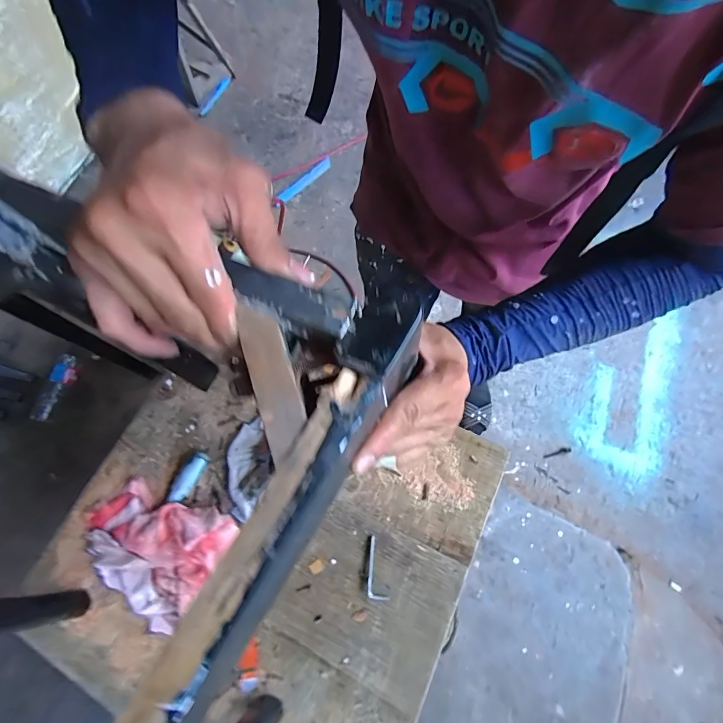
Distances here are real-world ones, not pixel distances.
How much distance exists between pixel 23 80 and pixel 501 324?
1898 millimetres

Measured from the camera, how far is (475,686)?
0.853 metres

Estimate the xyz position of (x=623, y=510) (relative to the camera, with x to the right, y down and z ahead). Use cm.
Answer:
(75.6, 43.1, 107.5)

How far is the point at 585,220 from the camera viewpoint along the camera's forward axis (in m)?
0.376

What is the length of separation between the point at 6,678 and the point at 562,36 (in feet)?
5.442

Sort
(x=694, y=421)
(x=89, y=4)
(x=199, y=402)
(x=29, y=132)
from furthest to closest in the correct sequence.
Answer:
(x=29, y=132) → (x=694, y=421) → (x=199, y=402) → (x=89, y=4)

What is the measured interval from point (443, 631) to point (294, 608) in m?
0.206

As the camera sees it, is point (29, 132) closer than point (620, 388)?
No

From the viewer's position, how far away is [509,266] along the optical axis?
524mm

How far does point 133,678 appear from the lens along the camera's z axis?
52.5 cm

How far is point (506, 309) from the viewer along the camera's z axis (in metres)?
0.318

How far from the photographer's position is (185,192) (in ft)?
0.562

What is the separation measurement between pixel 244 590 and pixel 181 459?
20.90 inches

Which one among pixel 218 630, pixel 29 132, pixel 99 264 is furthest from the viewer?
pixel 29 132

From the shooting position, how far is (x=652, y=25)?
0.530 feet

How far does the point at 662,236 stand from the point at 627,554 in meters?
1.059

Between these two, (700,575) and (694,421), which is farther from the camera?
(694,421)

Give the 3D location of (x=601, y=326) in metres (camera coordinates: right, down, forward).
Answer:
(0.203, -0.030, 0.314)

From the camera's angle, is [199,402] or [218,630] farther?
[199,402]

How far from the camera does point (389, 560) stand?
53.5 cm

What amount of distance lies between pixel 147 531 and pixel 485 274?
62.3cm

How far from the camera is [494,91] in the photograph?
23.0 cm

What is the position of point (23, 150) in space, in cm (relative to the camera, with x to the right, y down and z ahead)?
(-122.5, -76.2, 134.5)
